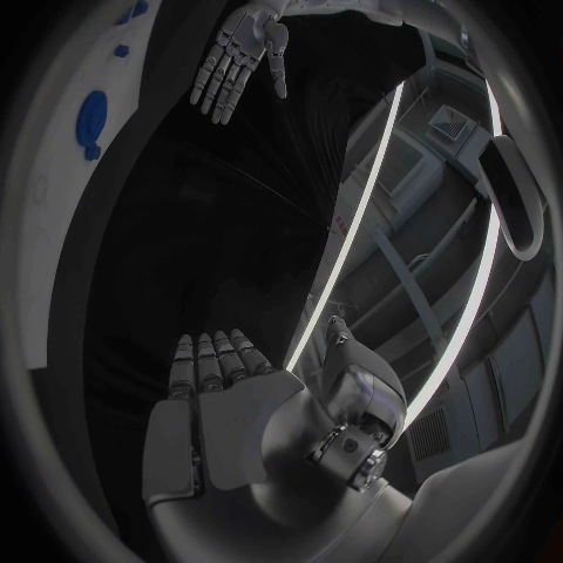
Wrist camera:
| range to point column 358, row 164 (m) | 2.266 |
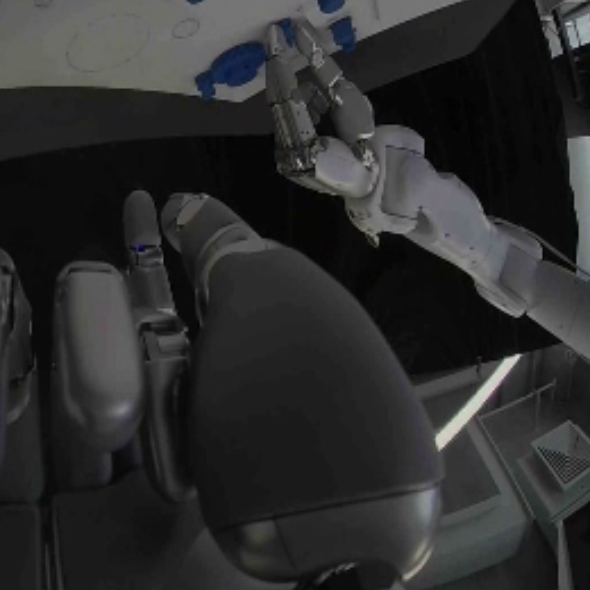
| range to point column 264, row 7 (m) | 0.200 |
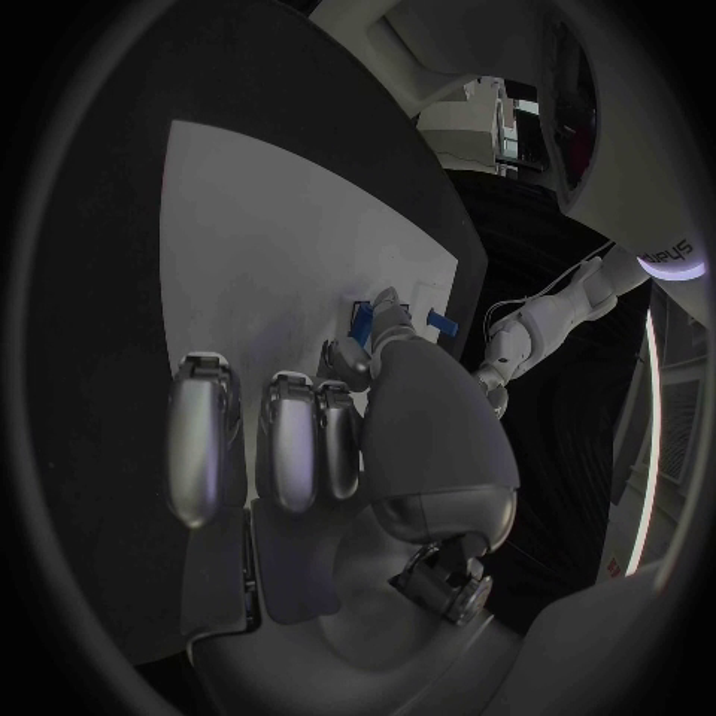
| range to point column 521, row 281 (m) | 0.984 |
